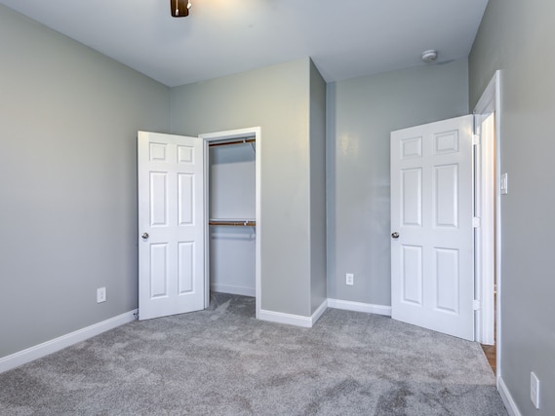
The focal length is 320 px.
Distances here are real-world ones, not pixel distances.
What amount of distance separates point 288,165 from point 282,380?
189 centimetres

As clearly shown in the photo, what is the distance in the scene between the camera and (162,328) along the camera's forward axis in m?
2.99

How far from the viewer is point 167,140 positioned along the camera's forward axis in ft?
10.9

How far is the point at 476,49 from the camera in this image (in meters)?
2.78

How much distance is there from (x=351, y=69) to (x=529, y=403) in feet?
9.95

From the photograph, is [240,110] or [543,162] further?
[240,110]

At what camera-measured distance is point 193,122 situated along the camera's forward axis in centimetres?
364

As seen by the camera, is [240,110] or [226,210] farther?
[226,210]

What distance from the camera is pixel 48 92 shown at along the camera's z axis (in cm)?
248

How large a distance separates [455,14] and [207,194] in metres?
2.81

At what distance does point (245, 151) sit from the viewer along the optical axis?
4.20m

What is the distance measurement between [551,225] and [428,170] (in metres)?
1.74

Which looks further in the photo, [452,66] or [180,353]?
[452,66]

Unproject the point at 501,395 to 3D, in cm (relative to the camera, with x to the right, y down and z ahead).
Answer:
(134, 112, 195)

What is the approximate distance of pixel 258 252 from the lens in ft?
10.8

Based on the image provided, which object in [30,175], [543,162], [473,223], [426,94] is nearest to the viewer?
[543,162]

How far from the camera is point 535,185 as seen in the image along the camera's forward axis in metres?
1.50

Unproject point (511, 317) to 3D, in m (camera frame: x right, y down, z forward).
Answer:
(1.31, 0.61, 1.83)

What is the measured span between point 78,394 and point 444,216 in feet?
10.2

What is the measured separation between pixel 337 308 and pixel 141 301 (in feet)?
6.95

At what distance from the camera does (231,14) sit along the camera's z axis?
2390 millimetres

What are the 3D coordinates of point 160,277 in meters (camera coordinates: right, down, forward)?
(-1.24, 0.73, 3.30)

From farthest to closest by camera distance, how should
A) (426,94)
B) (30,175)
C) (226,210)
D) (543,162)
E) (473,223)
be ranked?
(226,210), (426,94), (473,223), (30,175), (543,162)
